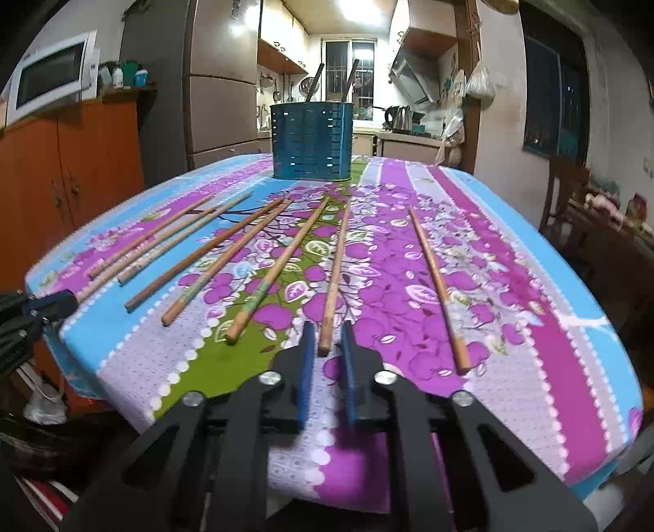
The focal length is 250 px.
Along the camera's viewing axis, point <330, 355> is 123 mm out.
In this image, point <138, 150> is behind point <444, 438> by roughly 695 mm.
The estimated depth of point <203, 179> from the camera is 482 mm.
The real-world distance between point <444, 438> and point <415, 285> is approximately 124 mm.
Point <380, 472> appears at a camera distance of 71 mm.
